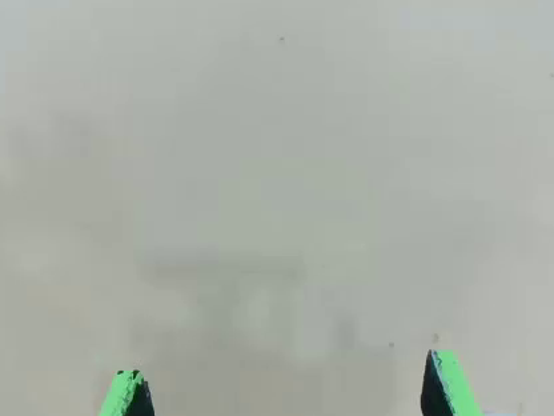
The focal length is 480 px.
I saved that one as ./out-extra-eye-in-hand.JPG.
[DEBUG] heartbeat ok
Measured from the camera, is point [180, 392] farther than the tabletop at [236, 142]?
No.

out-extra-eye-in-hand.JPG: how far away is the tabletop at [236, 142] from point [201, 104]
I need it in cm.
About 3.1cm.

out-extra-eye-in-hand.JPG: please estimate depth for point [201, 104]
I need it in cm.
About 27.9cm.

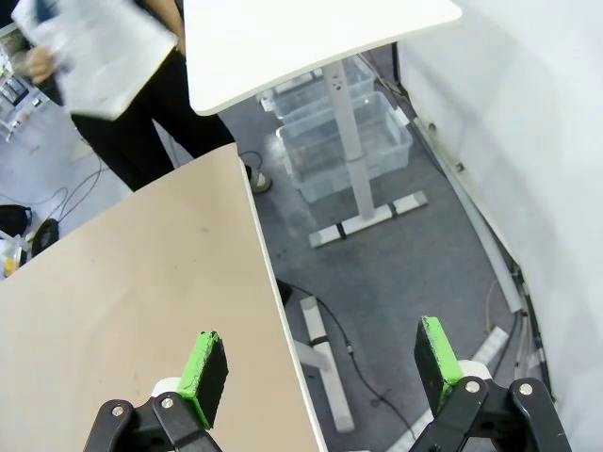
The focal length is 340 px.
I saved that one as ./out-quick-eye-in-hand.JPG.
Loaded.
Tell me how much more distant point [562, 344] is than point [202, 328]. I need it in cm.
About 51.2cm.

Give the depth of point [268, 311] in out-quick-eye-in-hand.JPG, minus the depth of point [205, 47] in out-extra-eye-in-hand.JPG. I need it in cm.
8.9cm.

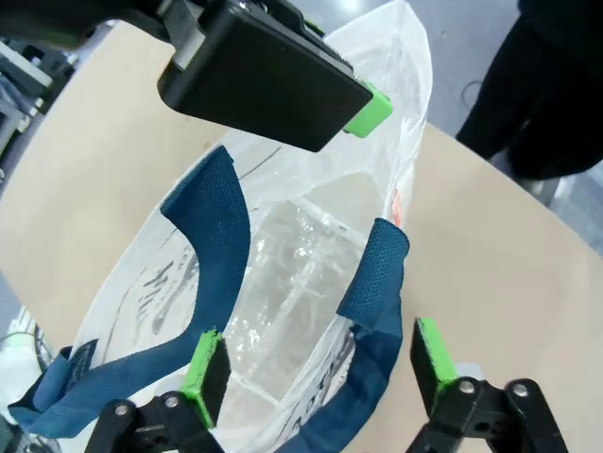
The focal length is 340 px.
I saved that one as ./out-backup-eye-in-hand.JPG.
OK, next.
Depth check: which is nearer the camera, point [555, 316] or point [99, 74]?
Point [555, 316].

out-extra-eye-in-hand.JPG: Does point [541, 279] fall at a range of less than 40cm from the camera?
Yes.

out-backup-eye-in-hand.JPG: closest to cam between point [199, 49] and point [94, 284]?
Point [199, 49].

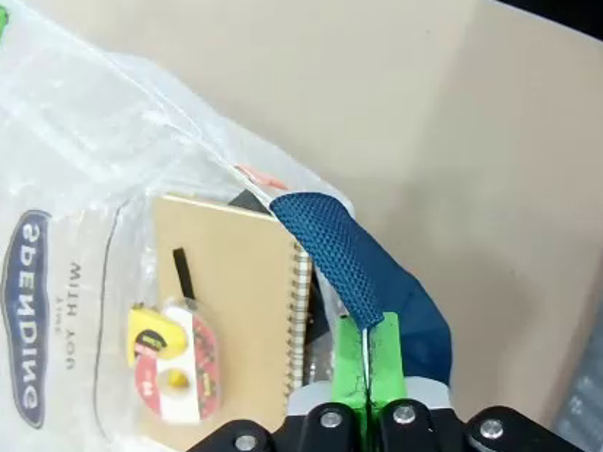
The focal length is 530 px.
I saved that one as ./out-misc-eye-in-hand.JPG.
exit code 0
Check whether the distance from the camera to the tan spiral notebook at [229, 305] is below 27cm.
No.

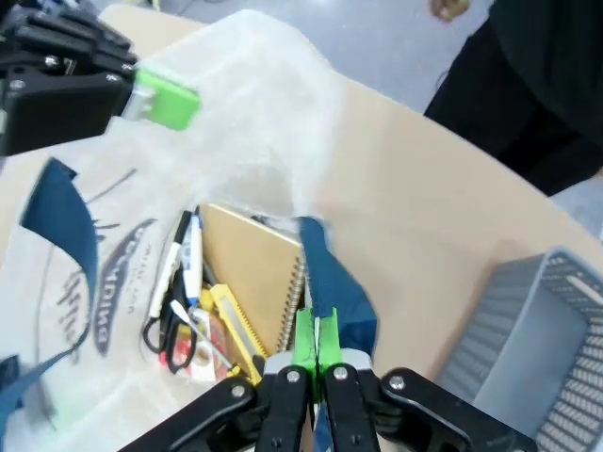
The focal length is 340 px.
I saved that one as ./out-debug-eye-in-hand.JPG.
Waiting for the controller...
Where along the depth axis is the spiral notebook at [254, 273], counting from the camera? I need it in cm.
About 32.8cm.

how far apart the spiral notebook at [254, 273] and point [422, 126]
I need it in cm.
About 25.3cm.

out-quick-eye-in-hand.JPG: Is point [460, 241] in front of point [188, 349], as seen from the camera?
No.

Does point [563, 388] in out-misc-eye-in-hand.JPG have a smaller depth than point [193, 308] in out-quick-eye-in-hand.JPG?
Yes.

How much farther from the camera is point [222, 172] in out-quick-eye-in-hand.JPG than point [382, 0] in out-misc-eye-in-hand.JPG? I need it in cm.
11.4cm.

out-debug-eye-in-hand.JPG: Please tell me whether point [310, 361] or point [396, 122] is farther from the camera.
Point [396, 122].

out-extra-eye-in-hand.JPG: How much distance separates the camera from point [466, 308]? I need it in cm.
About 27.0cm.

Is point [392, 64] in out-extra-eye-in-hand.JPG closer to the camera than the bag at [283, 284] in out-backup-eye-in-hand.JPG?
Yes.

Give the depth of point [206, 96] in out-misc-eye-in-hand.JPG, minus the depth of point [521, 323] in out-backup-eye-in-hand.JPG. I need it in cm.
11.9cm.

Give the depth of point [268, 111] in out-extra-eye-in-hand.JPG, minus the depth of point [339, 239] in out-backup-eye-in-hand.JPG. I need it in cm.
-10.0cm.

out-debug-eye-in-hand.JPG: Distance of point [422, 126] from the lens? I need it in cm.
About 37.4cm.

